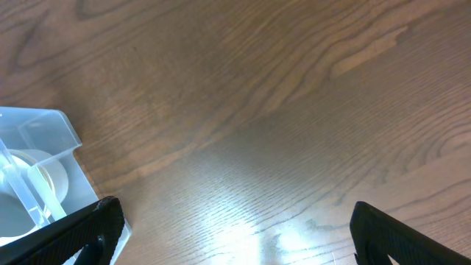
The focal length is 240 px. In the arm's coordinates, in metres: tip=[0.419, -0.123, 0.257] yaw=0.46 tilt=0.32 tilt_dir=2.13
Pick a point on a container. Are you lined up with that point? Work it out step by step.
Container: pixel (46, 191)
Where the gripper would land: (239, 135)
Error right in the picture ≈ -0.221 m
Error up in the picture ≈ -0.054 m
Picture right, in the arm's axes = (cos(yaw), sin(yaw)) = (cos(0.46), sin(0.46)) = (0.896, 0.444)
Picture up, in the arm's axes = (-sin(yaw), cos(yaw)) = (-0.444, 0.896)
Move = error right × picture right + error up × picture up = -0.221 × (0.896, 0.444) + (-0.054) × (-0.444, 0.896) = (-0.174, -0.147) m
Goal = tip + move = (0.419, -0.123) + (-0.174, -0.147) = (0.245, -0.270) m
Distance to move = √((-0.174)² + (-0.147)²) = 0.228 m
Lined up (within 0.02 m)? 0.228 ≥ 0.02, so no
